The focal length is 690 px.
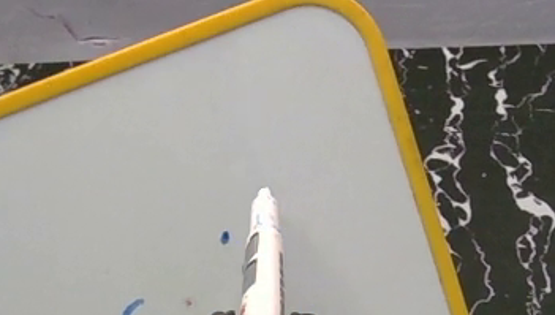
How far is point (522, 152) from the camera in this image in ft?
1.589

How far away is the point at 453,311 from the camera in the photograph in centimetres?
23.6

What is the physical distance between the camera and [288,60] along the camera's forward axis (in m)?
0.219

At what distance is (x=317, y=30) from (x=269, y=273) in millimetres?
92

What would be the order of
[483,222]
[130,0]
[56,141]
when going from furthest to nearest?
1. [130,0]
2. [483,222]
3. [56,141]

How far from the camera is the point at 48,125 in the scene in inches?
8.43

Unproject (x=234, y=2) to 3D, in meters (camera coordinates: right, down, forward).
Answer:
(-0.038, -0.137, 0.640)

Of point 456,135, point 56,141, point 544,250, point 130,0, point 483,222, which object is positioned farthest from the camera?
point 130,0

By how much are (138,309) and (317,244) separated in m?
0.063

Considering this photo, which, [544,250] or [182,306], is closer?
[182,306]

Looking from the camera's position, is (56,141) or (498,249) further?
(498,249)

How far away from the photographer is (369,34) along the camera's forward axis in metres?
0.221

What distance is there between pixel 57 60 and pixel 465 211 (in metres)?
0.480

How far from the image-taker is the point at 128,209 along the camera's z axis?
8.68 inches

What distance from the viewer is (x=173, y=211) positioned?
8.73 inches

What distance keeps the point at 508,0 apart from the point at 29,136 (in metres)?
0.450

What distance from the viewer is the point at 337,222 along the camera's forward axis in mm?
228

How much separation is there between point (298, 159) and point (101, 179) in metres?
0.062

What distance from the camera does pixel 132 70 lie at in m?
0.215

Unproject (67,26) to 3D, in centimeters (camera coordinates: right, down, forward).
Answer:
(-21.1, -12.9, 71.6)

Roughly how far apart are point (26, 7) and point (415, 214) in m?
0.588

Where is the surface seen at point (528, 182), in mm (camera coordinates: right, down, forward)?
(171, 17, 463)

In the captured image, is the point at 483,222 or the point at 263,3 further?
the point at 483,222
